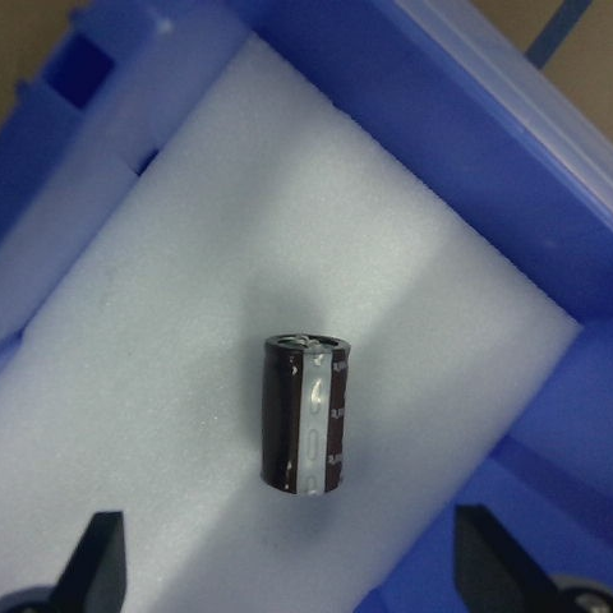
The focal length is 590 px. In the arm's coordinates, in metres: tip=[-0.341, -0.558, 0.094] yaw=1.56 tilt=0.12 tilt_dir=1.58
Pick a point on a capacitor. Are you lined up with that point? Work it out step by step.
Capacitor: at (305, 364)
Going straight down, the gripper lands at: (248, 431)
Gap right in the image ≈ 0.018 m
Gap up in the image ≈ 0.033 m
Image right, in the arm's axes = (cos(yaw), sin(yaw)) = (cos(1.56), sin(1.56)) = (0.011, 1.000)
Image up, in the arm's axes = (-sin(yaw), cos(yaw)) = (-1.000, 0.011)
Move = gap right * image right + gap up * image up = 0.018 * (0.011, 1.000) + 0.033 * (-1.000, 0.011) = (-0.033, 0.018) m
Target = tip + move = (-0.341, -0.558) + (-0.033, 0.018) = (-0.374, -0.540) m
Distance to move = sqrt((-0.033)^2 + 0.018^2) = 0.038 m
Lined up (within 0.02 m)? 0.038 >= 0.02, so no
